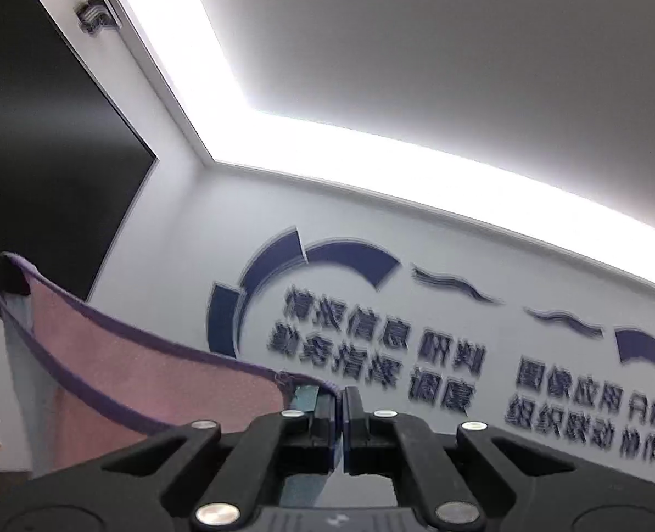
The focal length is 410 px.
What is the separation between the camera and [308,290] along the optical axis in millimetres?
2792

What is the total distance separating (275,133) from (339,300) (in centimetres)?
127.4

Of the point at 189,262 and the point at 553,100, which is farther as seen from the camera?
the point at 189,262

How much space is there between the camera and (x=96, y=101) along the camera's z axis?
2.027m

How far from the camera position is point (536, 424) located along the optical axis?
225.8 cm

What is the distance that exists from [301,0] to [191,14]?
684 millimetres

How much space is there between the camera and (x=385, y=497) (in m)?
2.210

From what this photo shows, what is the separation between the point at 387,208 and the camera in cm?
294.6

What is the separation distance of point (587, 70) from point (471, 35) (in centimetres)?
60.8

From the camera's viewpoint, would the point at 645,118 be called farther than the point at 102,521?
Yes

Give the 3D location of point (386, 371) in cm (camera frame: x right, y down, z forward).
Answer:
(37.4, 66.4, 252.7)

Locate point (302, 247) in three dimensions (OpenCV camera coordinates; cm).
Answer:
(-17.9, -12.9, 291.7)

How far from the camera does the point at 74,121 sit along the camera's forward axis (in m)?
1.914

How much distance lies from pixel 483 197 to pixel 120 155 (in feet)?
8.006

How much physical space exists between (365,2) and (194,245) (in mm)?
2100

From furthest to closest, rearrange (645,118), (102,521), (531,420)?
(531,420) → (645,118) → (102,521)

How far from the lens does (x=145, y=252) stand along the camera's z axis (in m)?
2.822

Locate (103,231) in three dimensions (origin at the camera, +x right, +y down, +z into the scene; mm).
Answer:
(-1450, -241, 2385)

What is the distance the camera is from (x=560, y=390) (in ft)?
7.566

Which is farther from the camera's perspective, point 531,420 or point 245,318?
point 245,318

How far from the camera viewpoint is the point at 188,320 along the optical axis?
2.813 m

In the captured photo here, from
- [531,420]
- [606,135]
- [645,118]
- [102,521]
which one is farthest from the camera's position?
[531,420]

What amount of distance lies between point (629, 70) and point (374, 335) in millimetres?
2184
